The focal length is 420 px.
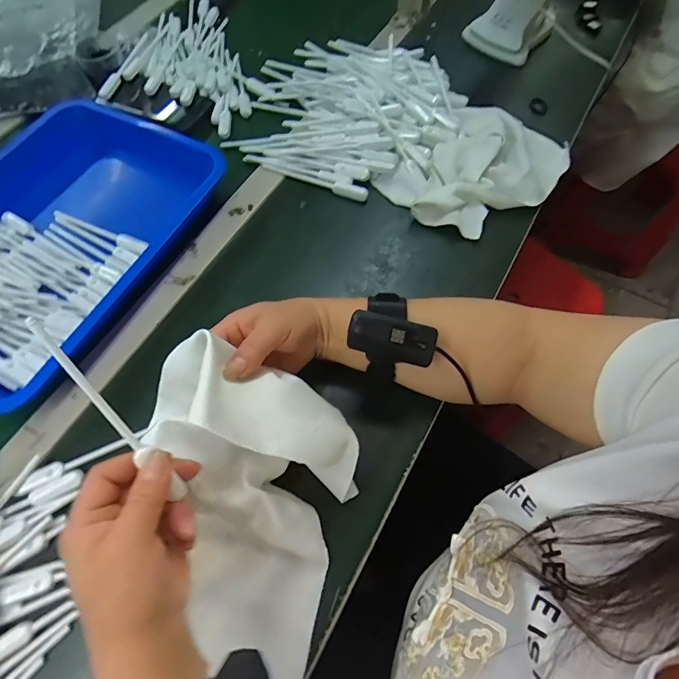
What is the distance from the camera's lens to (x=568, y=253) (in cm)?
127.3

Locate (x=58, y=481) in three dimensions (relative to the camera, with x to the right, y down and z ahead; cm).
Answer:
(-24.8, 12.6, 36.7)

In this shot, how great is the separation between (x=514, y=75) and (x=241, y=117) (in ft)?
1.369

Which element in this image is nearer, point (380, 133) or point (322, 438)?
point (322, 438)

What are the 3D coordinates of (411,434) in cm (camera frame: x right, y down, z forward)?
(6.9, 9.1, 39.6)

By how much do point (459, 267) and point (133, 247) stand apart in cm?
37.3

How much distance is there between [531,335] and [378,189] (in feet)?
0.914

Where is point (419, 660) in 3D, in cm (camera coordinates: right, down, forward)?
(5.3, 21.2, 27.4)

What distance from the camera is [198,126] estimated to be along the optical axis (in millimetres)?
577

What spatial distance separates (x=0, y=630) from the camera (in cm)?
32.4

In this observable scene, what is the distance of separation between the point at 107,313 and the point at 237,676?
0.353 meters

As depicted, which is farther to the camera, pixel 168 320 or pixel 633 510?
pixel 168 320

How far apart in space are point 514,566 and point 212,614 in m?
0.225

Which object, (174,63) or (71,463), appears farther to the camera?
(174,63)

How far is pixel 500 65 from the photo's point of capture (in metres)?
0.626

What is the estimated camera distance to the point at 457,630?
271 mm

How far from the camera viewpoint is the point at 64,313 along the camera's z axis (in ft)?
1.430

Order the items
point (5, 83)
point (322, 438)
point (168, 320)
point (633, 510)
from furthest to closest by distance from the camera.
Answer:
1. point (5, 83)
2. point (168, 320)
3. point (322, 438)
4. point (633, 510)

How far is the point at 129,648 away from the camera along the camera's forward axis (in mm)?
227

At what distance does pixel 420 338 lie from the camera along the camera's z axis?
1.077 feet

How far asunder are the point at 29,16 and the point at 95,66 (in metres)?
0.201

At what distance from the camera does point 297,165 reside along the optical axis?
529 mm

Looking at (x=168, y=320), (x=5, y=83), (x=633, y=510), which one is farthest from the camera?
(x=5, y=83)
